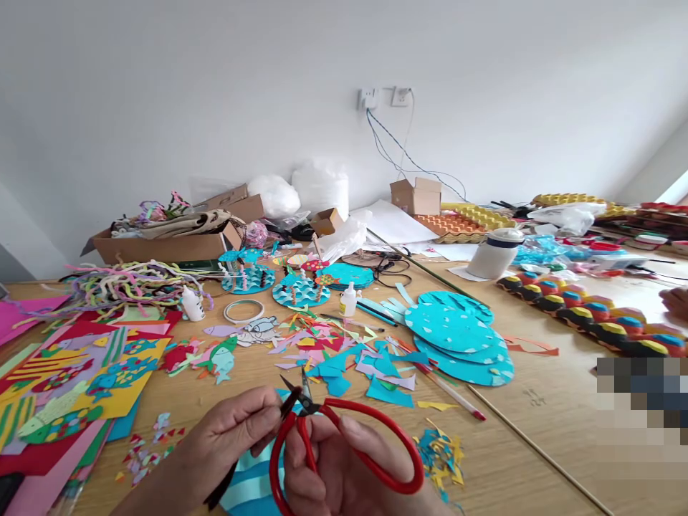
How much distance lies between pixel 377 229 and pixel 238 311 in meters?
0.842

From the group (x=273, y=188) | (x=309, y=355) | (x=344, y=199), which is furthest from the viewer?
(x=344, y=199)

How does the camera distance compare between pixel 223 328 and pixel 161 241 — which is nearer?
pixel 223 328

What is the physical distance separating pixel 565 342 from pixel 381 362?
36.8 centimetres

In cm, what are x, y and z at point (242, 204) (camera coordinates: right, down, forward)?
(-39.2, -27.5, 80.7)

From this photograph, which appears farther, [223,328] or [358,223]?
[358,223]

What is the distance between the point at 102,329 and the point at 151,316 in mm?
85

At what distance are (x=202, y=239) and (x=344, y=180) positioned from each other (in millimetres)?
701

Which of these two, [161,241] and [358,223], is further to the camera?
[358,223]

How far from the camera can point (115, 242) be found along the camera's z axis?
0.463 m

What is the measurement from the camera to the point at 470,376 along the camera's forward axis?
402 mm

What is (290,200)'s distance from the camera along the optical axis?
91.7cm

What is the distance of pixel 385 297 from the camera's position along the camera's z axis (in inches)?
23.41

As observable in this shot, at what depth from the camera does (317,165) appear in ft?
3.128

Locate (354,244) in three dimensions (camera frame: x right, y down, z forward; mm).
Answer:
(30, -59, 767)

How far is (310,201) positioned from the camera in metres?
1.003

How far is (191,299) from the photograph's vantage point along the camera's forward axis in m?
0.407

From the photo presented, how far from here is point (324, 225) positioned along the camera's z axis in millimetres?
867

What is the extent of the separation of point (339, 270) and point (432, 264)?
12.55 inches

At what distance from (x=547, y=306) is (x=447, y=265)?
25.5 centimetres

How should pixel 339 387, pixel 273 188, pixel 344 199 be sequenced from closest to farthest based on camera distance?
pixel 339 387 < pixel 273 188 < pixel 344 199

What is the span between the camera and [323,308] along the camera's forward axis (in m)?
0.520

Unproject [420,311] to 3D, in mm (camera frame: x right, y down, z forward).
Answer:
(160, 153, 536)
